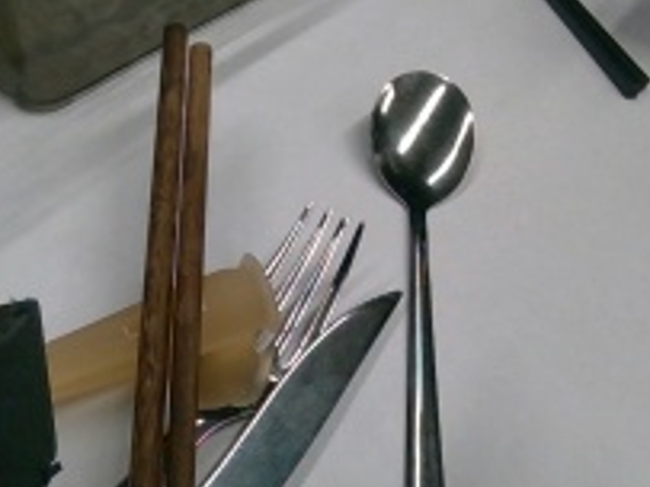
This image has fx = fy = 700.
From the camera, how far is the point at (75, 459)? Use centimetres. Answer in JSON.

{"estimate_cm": 15.1}

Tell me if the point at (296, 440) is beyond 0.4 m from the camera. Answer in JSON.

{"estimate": false}

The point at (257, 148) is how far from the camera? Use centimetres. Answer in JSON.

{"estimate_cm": 23.7}

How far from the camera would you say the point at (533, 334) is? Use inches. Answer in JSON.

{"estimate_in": 7.7}

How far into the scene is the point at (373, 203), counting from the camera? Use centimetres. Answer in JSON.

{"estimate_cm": 22.5}

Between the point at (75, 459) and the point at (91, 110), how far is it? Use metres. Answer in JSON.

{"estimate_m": 0.130}

